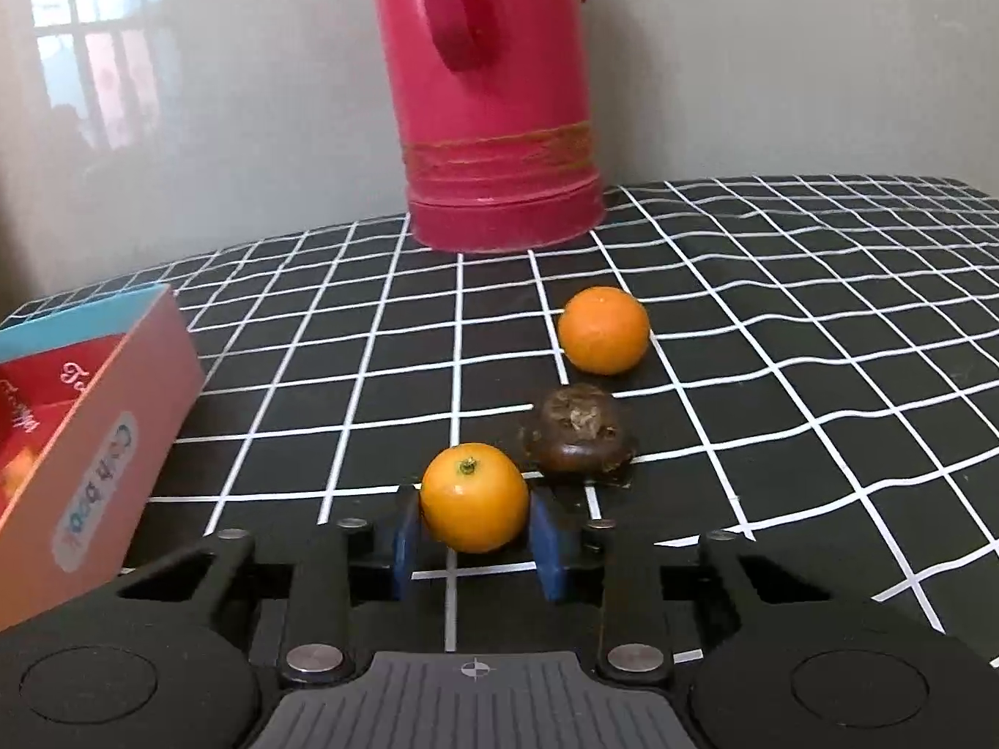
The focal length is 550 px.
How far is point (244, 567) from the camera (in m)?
0.079
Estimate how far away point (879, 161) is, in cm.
43.5
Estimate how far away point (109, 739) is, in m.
0.036
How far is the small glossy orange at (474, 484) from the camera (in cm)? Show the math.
True span ≈ 2.8 cm
Endpoints: (474, 442), (474, 553)
Span in pixels = 553 − 442 = 111 px
Depth = focal length × true span / span in pixels = 550 × 2.8 / 111 = 13.9 cm
